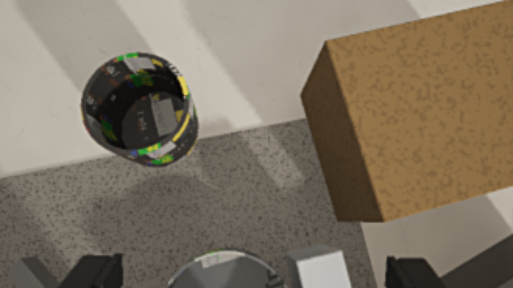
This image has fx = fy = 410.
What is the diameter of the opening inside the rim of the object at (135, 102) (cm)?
5.4cm.

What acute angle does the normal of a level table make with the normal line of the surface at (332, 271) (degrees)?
0 deg.

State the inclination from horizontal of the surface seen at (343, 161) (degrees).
90 deg.

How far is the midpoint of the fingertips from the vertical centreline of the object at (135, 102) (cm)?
10.0cm.

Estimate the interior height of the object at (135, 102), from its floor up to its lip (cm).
6.5cm.

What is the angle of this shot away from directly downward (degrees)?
10 deg.

